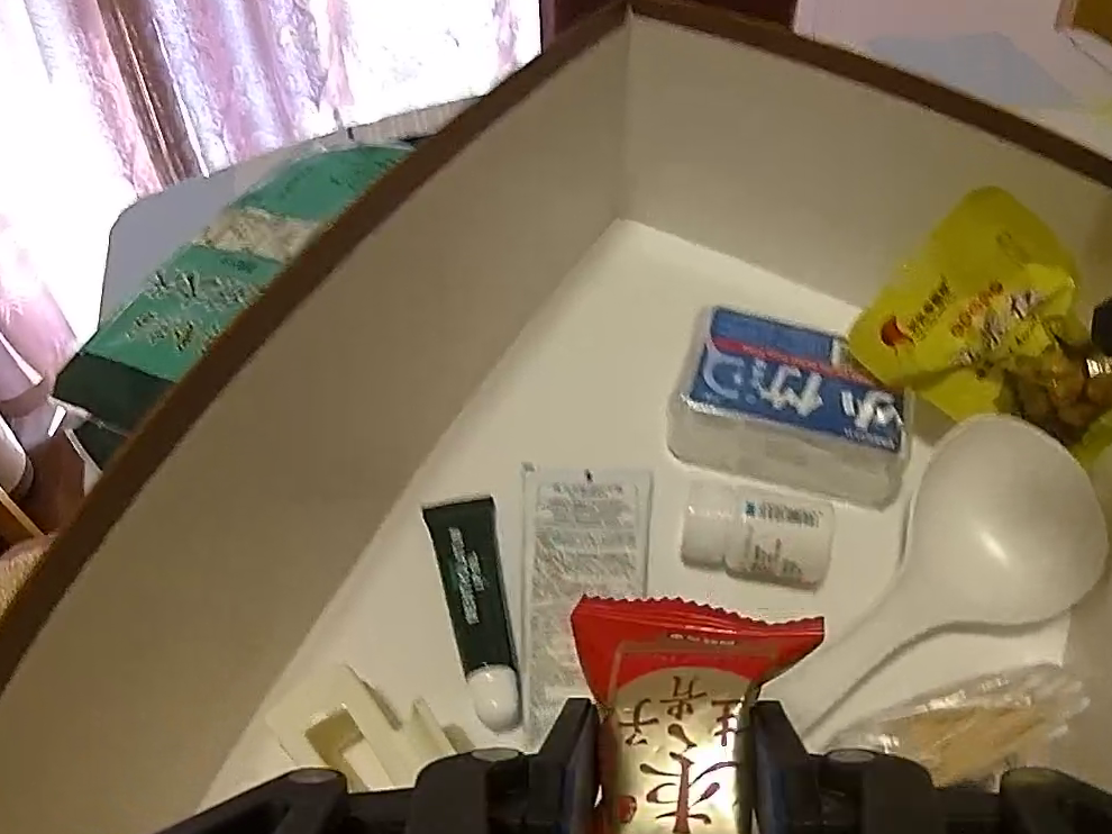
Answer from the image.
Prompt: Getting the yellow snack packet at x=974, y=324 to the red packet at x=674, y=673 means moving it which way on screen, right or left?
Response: left

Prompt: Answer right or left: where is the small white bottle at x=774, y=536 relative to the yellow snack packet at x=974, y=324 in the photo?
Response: left

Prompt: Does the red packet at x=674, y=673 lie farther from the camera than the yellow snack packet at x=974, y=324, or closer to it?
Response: closer

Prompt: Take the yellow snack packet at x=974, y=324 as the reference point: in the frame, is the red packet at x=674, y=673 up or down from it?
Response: down

